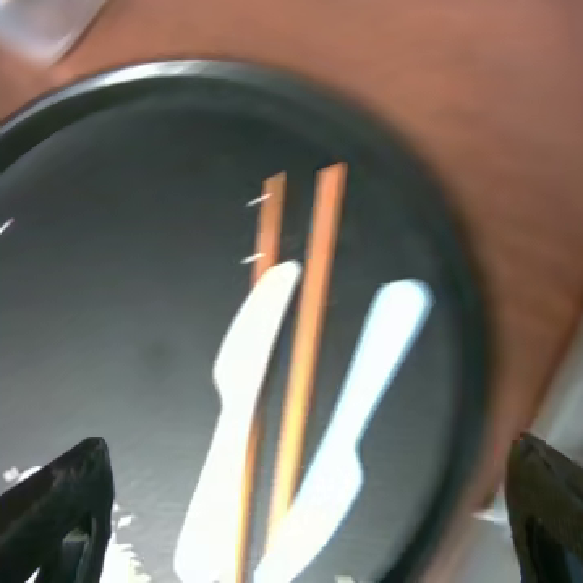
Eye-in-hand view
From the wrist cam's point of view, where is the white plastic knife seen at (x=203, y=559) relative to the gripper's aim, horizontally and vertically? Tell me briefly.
Go 2.2 inches left and 6.7 inches down.

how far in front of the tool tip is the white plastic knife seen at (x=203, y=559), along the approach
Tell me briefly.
About 4.6 inches.

